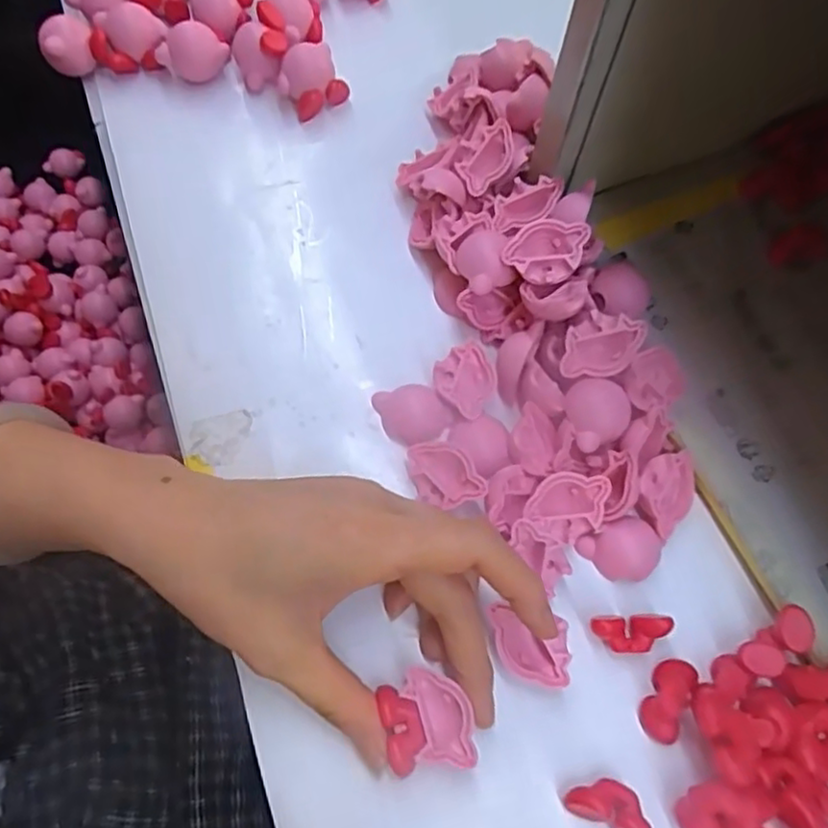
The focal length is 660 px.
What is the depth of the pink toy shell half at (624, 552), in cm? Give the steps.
Opposite edges: (575, 547), (662, 547)
Actual span ≈ 3.6 cm
Apparent span = 662 - 575 = 87 px
Depth = focal length × actual span / apparent span = 660 × 3.6 / 87 = 27.3 cm
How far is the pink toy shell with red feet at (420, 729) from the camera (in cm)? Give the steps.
Opposite edges: (418, 666), (433, 763)
Actual span ≈ 3.6 cm
Apparent span = √((433 - 418)² + (763 - 666)²) = 98 px
Depth = focal length × actual span / apparent span = 660 × 3.6 / 98 = 24.2 cm
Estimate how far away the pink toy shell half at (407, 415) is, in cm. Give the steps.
Opposite edges: (383, 426), (451, 409)
Actual span ≈ 3.2 cm
Apparent span = √((451 - 383)² + (426 - 409)²) = 70 px
Depth = focal length × actual span / apparent span = 660 × 3.2 / 70 = 30.2 cm
